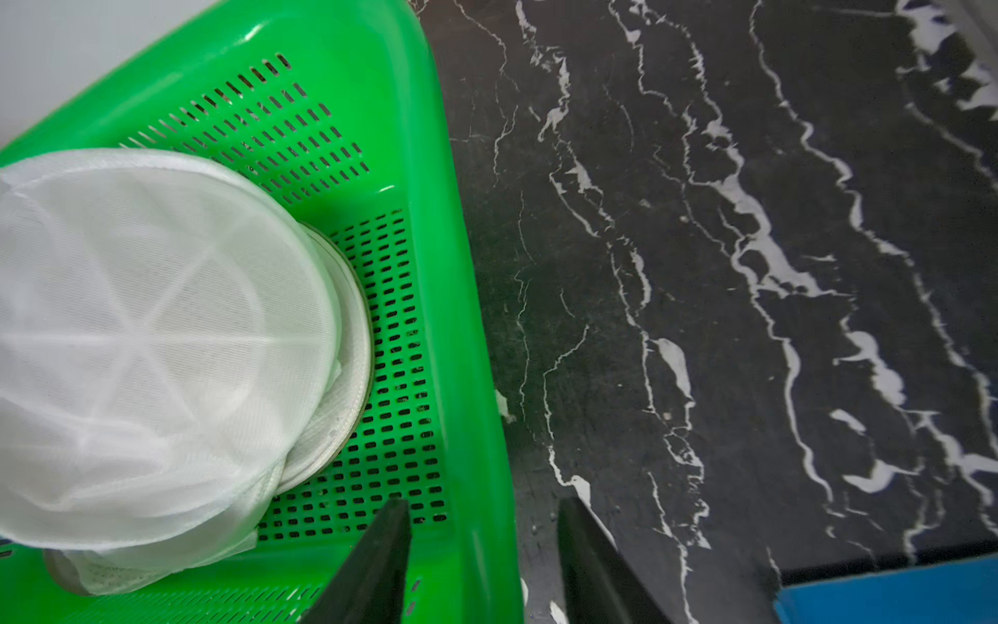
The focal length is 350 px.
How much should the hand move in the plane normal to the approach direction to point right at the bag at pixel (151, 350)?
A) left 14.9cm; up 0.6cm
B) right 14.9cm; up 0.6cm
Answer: A)
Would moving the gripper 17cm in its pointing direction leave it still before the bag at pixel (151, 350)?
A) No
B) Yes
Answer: A)
